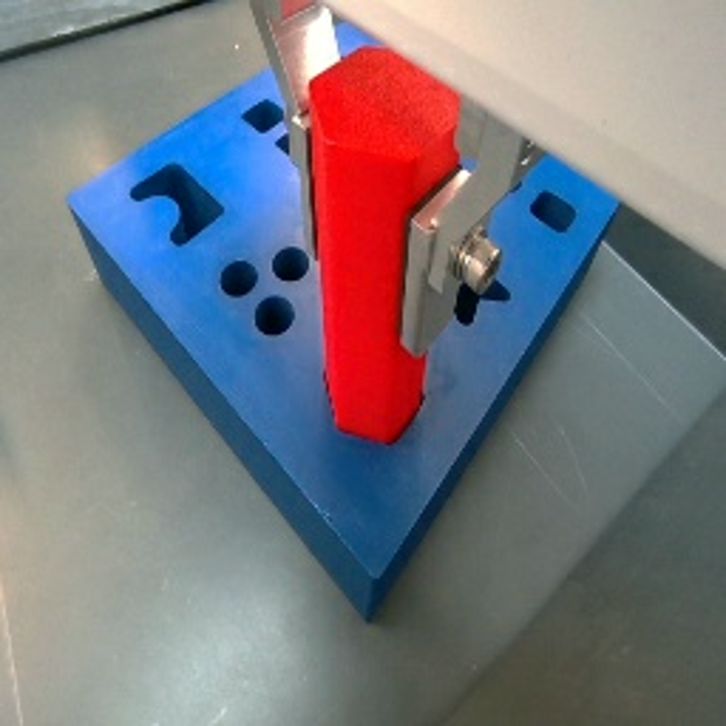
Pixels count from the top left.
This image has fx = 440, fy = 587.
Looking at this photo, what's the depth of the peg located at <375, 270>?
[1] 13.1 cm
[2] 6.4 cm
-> 1
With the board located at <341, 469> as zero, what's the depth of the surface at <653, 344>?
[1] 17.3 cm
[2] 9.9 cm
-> 2
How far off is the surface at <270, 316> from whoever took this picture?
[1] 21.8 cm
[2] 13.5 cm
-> 1
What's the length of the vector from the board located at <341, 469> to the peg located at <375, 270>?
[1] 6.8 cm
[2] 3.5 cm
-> 1
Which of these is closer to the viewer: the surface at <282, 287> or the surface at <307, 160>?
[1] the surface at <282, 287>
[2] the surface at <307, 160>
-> 2
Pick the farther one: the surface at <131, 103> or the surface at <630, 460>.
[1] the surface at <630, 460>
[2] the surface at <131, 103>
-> 2
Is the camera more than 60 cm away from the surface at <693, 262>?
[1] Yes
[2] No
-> 2
